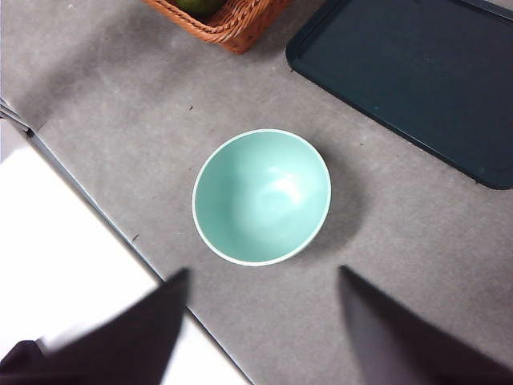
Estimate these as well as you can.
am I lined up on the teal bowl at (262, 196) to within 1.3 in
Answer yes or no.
No.
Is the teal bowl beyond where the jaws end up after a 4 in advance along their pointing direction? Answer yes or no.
Yes.
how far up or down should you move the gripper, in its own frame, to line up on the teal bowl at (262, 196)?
Down 2.4 in.
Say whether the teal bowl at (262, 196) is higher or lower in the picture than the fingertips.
Higher.
